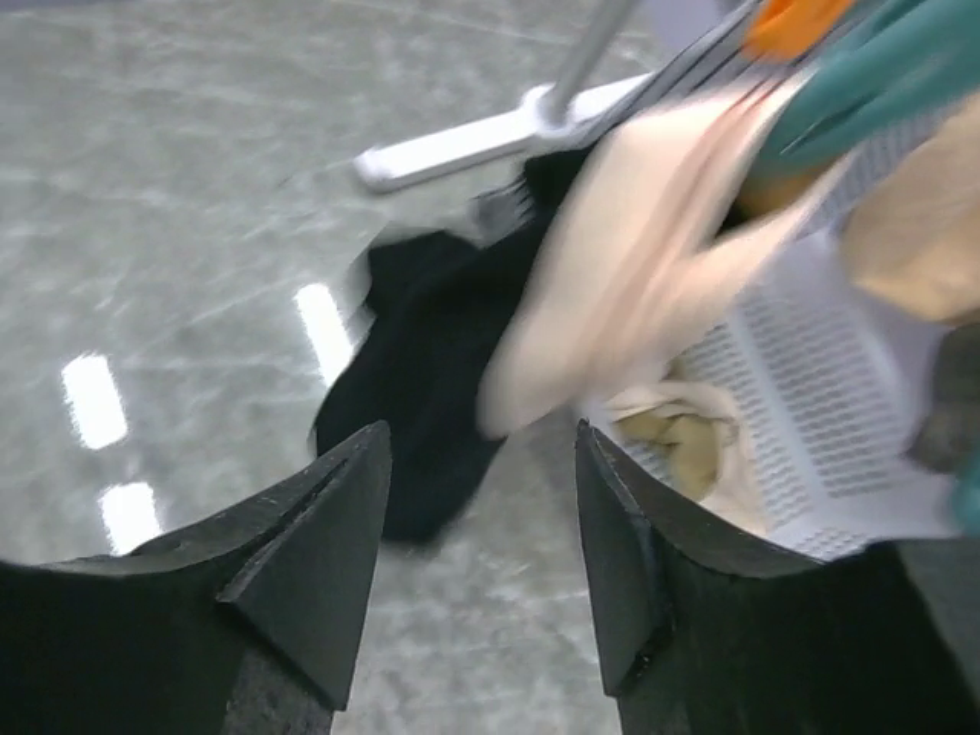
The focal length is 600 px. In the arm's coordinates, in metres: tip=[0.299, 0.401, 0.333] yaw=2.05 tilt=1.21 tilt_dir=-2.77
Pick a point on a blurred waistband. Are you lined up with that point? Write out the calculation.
Blurred waistband: at (628, 291)
Where the gripper would land if lowered straight down: (383, 519)
Error right in the picture ≈ 0.025 m
Error up in the picture ≈ 0.028 m
Picture right, in the arm's axes = (cos(yaw), sin(yaw)) = (cos(2.05), sin(2.05)) = (-0.461, 0.887)
Picture up, in the arm's axes = (-sin(yaw), cos(yaw)) = (-0.887, -0.461)
Move = error right × picture right + error up × picture up = 0.025 × (-0.461, 0.887) + 0.028 × (-0.887, -0.461) = (-0.036, 0.009) m
Target = tip + move = (0.299, 0.401) + (-0.036, 0.009) = (0.263, 0.410) m
Length of the move = √((-0.036)² + 0.009²) = 0.037 m
Lined up (within 0.02 m)? 0.037 ≥ 0.02, so no
